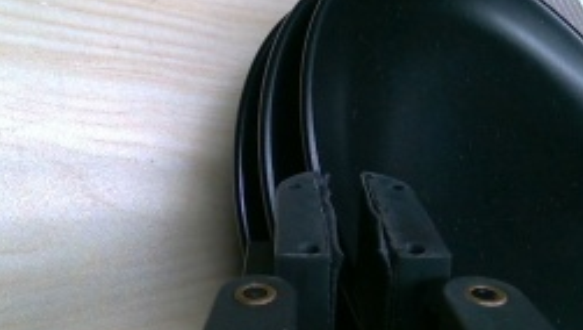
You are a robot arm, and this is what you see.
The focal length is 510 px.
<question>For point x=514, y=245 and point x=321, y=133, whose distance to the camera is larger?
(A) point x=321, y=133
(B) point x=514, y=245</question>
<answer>B</answer>
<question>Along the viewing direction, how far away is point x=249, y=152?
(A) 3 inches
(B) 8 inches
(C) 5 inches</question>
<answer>C</answer>
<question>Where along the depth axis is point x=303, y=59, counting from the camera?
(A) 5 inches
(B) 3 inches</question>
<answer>A</answer>
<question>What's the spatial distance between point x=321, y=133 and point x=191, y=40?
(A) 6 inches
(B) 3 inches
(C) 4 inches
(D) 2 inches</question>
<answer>B</answer>
